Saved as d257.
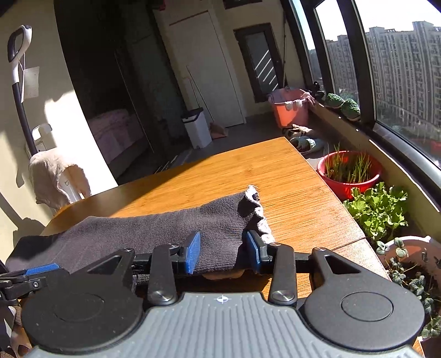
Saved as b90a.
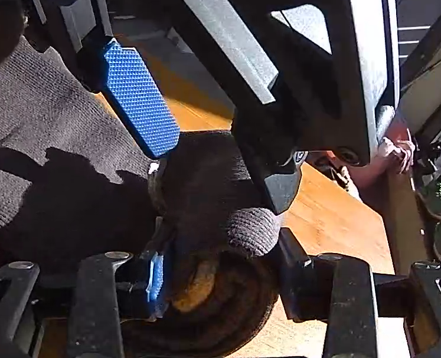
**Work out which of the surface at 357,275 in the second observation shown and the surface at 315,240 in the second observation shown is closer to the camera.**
The surface at 357,275 in the second observation shown

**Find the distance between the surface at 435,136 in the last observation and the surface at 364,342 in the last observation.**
257.5 cm

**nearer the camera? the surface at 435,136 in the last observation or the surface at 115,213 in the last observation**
The surface at 115,213 in the last observation

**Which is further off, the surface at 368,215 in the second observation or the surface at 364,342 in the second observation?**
The surface at 368,215 in the second observation

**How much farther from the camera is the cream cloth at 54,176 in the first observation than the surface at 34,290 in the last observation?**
35.2 cm

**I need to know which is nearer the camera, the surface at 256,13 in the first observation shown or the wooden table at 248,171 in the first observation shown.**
The wooden table at 248,171 in the first observation shown

